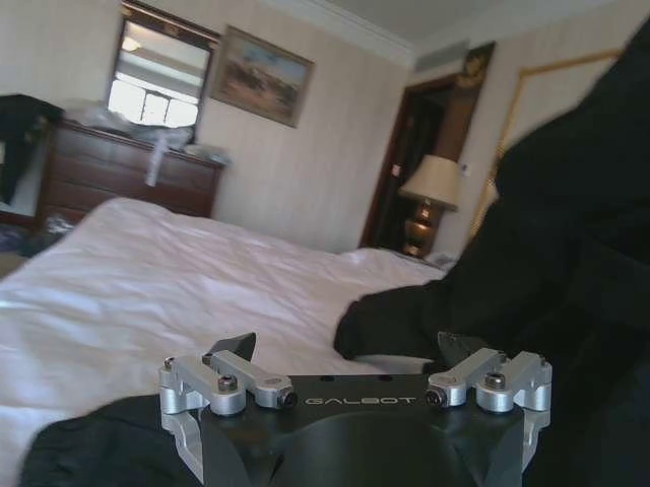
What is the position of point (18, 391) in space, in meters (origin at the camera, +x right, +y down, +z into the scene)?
(-0.274, 0.126, 0.352)

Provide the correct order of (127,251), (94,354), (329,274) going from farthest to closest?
(329,274)
(127,251)
(94,354)

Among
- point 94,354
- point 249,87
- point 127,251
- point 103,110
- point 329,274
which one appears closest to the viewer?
point 94,354

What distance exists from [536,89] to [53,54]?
11.093 ft

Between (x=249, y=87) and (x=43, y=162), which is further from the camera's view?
(x=249, y=87)

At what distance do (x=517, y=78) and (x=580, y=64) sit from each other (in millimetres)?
443

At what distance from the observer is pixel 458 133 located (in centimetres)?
303.7

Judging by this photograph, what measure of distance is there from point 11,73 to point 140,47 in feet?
2.98

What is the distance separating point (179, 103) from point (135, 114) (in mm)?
348

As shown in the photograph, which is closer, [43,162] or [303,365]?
[303,365]

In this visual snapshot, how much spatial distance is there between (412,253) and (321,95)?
1792mm

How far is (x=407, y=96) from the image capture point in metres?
3.88

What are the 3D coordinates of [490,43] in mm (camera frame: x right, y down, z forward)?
(1192, -1515, 2920)

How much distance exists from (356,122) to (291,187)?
89.8 centimetres

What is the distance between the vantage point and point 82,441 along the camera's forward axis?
0.915 ft

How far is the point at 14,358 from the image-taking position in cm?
39.2

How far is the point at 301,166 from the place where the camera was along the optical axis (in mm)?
3782

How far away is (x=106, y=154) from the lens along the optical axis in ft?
9.16

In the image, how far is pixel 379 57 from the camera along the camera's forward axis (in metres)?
3.81

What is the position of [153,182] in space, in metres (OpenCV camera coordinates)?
(-1.261, -0.487, 2.895)

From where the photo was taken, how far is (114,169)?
2826mm

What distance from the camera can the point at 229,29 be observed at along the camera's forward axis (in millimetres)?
3302

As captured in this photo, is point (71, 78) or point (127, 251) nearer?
point (127, 251)
